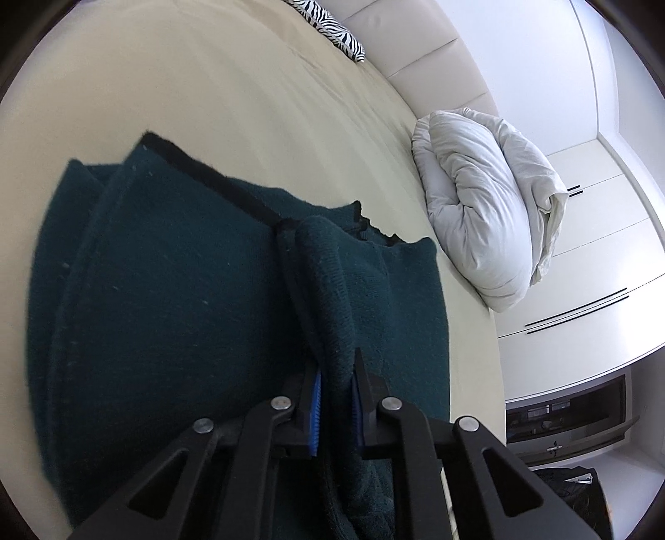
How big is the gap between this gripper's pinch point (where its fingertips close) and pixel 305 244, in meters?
0.06

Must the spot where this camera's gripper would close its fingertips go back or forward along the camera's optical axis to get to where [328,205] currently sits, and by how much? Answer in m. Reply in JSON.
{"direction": "forward", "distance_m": 0.093}

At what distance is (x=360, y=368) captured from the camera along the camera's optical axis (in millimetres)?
100

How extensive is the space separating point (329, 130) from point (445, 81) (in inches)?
54.56

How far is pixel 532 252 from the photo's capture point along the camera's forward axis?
0.54 m

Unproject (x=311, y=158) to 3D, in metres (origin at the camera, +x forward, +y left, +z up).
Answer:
(0.224, 0.021, 0.124)

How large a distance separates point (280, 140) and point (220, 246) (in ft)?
0.45

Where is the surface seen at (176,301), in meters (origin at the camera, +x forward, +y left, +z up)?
(0.092, 0.065, -0.007)

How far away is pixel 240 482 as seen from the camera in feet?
0.14

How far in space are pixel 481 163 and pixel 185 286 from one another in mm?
632

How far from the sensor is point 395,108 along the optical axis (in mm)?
857

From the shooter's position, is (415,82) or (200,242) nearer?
(200,242)

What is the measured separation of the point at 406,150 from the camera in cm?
65.7

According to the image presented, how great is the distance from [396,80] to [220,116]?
1430 millimetres

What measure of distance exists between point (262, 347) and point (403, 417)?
0.07m

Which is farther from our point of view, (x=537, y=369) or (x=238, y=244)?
(x=537, y=369)

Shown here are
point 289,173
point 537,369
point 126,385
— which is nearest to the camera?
point 126,385

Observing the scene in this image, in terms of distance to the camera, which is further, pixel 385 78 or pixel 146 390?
pixel 385 78

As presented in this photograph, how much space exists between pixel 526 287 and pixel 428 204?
429mm

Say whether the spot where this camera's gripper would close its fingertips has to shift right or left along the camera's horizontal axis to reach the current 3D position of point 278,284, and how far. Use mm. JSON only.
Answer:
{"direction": "left", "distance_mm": 28}

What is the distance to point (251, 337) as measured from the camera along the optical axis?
0.11 meters

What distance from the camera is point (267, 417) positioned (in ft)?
0.23

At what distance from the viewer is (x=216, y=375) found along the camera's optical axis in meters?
0.09

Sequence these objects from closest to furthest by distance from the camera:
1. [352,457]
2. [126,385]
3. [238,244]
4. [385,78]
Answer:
[126,385] → [352,457] → [238,244] → [385,78]

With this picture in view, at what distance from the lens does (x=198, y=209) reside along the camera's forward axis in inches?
4.41

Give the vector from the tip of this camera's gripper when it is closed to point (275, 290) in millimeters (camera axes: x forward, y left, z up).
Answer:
(0, 29, 32)

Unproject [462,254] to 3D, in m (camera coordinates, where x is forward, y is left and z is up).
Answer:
(0.506, -0.285, 0.068)
